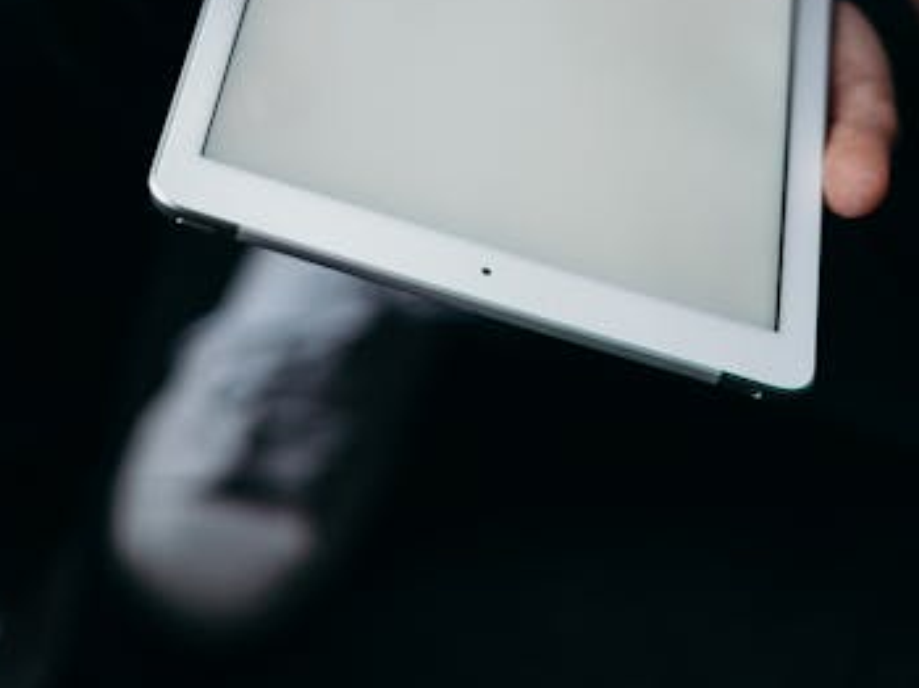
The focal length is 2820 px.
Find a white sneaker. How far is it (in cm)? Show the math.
Pixel: (266, 442)
Opposite edges: (166, 613), (363, 282)
Span in the image = sqrt((363 - 166)^2 + (613 - 282)^2) = 385 px
Physical span ≈ 15.1 cm
Depth = focal length * physical span / span in the image = 2820 * 15.1 / 385 = 110.6 cm
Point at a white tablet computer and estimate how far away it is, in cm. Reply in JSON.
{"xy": [523, 64], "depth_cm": 75.7}
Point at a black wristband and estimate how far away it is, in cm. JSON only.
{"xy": [886, 17], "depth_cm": 82.0}
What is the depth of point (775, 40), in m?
0.783
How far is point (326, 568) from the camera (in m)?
1.096
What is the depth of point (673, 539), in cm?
114.7
